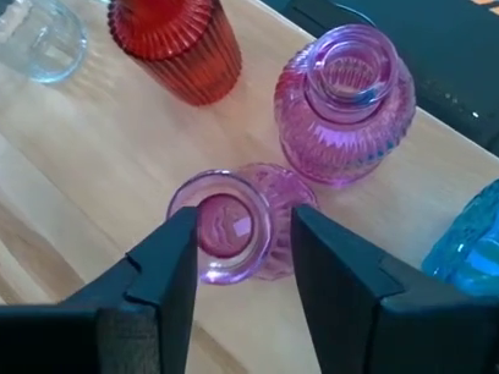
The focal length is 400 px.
Looking at a see-through print of this image from behind, is the ribbed pink vase at pixel (344,88) to the left or right of the ribbed red vase at pixel (170,29)?
(A) right
(B) left
(B) left
If one sentence says the ribbed red vase at pixel (170,29) is not left of centre and another says the ribbed red vase at pixel (170,29) is not right of centre, which sentence is correct, the first or the second?
(A) the first
(B) the second
(B) the second
If the robot collected items in top-down order as shown in the photo, which of the ribbed red vase at pixel (170,29) or the ribbed pink vase at pixel (344,88) would be collected later?
(A) the ribbed red vase
(B) the ribbed pink vase
(B) the ribbed pink vase
For a grab at the centre of this view, which way should the robot correct to get the ribbed pink vase at pixel (344,88), right or left?
(A) left
(B) right
(B) right
